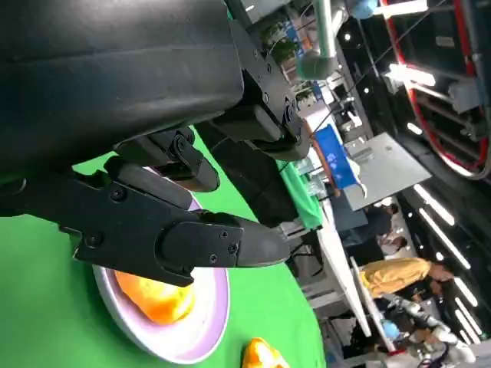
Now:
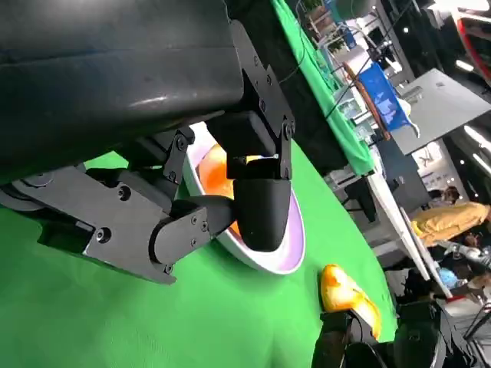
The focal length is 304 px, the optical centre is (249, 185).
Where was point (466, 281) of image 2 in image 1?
[407, 335]
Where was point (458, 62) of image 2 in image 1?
[409, 125]
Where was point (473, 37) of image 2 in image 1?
[422, 105]
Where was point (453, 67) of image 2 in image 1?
[405, 129]
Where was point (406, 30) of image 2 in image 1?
[366, 90]
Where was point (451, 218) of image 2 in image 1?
[397, 272]
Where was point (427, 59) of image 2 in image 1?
[383, 119]
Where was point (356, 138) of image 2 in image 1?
[307, 193]
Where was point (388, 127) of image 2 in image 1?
[338, 185]
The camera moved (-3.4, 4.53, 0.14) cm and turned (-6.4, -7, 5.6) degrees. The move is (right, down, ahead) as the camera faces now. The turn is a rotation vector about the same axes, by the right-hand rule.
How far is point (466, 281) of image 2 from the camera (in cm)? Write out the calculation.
Match in image 1: (407, 335)
Lens distortion: small
With the camera's turn undone = (407, 335) rotated by (6.4, 7, -5.6) degrees = (462, 286)
Shift in y = 286 - 281 = 5 px, too small to triangulate
Depth by eye ≈ 251.6 cm
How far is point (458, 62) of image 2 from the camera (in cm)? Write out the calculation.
Match in image 1: (409, 125)
Lens distortion: small
With the camera's turn undone = (409, 125) rotated by (6.4, 7, -5.6) degrees = (457, 63)
Shift in x = 457 - 458 = -1 px, too small to triangulate
Depth by eye ≈ 544.0 cm
